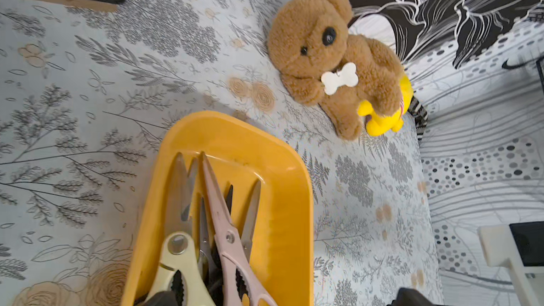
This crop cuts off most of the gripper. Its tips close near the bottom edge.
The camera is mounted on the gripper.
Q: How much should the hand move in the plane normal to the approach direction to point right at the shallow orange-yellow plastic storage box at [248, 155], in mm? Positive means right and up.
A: -38, -27
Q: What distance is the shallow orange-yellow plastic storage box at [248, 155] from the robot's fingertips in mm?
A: 192
